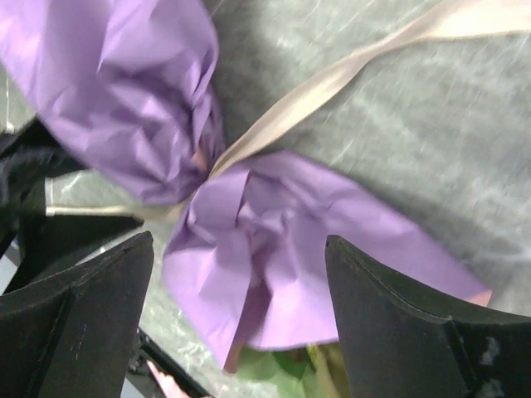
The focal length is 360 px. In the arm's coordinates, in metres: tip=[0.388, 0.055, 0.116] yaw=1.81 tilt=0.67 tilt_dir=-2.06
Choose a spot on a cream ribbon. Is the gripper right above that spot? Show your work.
Cream ribbon: pixel (460, 20)
Going straight down, the gripper lands at: (326, 164)
Error right in the image ≈ 0.059 m
Error up in the image ≈ 0.083 m
Image right, in the arm's axes = (cos(yaw), sin(yaw)) = (cos(1.81), sin(1.81)) = (-0.237, 0.972)
Image up, in the arm's axes = (-sin(yaw), cos(yaw)) = (-0.972, -0.237)
Move = error right * image right + error up * image up = 0.059 * (-0.237, 0.972) + 0.083 * (-0.972, -0.237) = (-0.095, 0.038) m
Goal = tip + move = (0.388, 0.055) + (-0.095, 0.038) = (0.293, 0.093) m
Distance to move = sqrt((-0.095)^2 + 0.038^2) = 0.102 m
Lined up (within 0.02 m)? 0.102 >= 0.02, so no
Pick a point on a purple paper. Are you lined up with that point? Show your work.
Purple paper: pixel (108, 61)
Going straight down, the gripper lands at: (326, 164)
Error right in the image ≈ -0.107 m
Error up in the image ≈ 0.063 m
Image right, in the arm's axes = (cos(yaw), sin(yaw)) = (cos(1.81), sin(1.81)) = (-0.237, 0.972)
Image up, in the arm's axes = (-sin(yaw), cos(yaw)) = (-0.972, -0.237)
Move = error right * image right + error up * image up = -0.107 * (-0.237, 0.972) + 0.063 * (-0.972, -0.237) = (-0.036, -0.119) m
Goal = tip + move = (0.388, 0.055) + (-0.036, -0.119) = (0.352, -0.064) m
Distance to move = sqrt((-0.036)^2 + (-0.119)^2) = 0.124 m
Lined up (within 0.02 m)? 0.124 >= 0.02, so no
